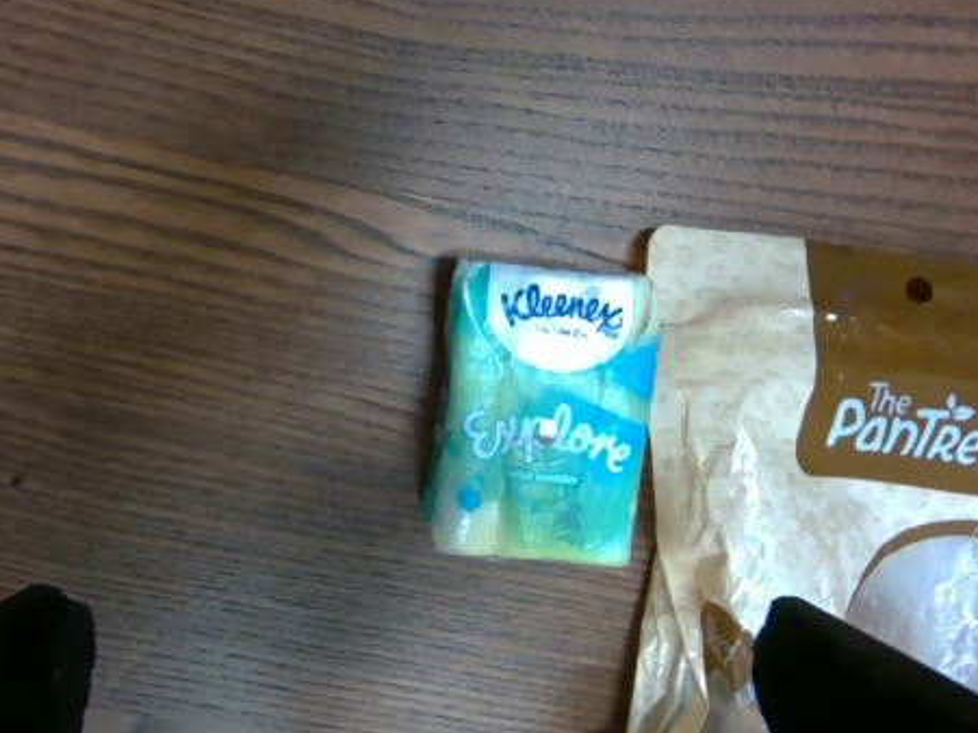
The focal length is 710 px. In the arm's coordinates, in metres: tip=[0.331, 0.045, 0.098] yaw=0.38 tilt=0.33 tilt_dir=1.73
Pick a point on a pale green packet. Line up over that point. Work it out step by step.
Pale green packet: pixel (551, 330)
Spot straight below the gripper: (385, 449)
Gap right in the image: about 0.039 m
Gap up in the image: about 0.036 m
Image right, in the arm's axes = (cos(yaw), sin(yaw)) = (cos(0.38), sin(0.38)) = (0.929, 0.371)
Image up, in the arm's axes = (-sin(yaw), cos(yaw)) = (-0.371, 0.929)
Move = gap right * image right + gap up * image up = 0.039 * (0.929, 0.371) + 0.036 * (-0.371, 0.929) = (0.023, 0.048) m
Target = tip + move = (0.331, 0.045) + (0.023, 0.048) = (0.354, 0.093) m
Length of the move = sqrt(0.023^2 + 0.048^2) = 0.053 m
Lined up already (within 0.02 m)? 0.053 >= 0.02, so no
